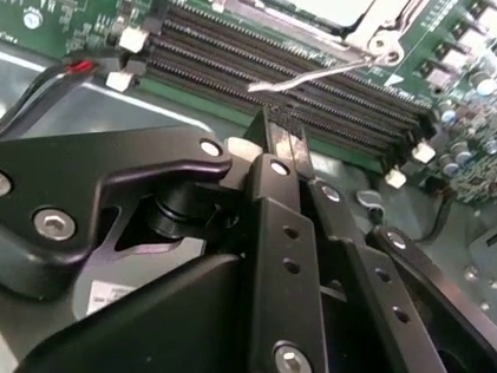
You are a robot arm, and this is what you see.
1. How far from the cpu cover seen at (381, 19) is the point at (396, 78)? In centimeters, please. Use a full sentence.
The cpu cover seen at (381, 19) lies at a distance from the point at (396, 78) of about 3.6 centimeters.
2. How far from the point at (263, 35) is the point at (283, 273)? In centimeters, please. Use a full sentence.
The point at (263, 35) lies at a distance from the point at (283, 273) of about 13.6 centimeters.
3. How far from the point at (294, 77) is the point at (280, 370)? In centimeters, please. Use a full sentence.
The point at (294, 77) lies at a distance from the point at (280, 370) of about 16.3 centimeters.
4. How far from the point at (302, 142) is the point at (130, 199)? In centimeters, please. Use a full sentence.
The point at (302, 142) lies at a distance from the point at (130, 199) of about 6.9 centimeters.
5. Is the separation between the point at (294, 77) and the camera under 40 centimeters?
yes
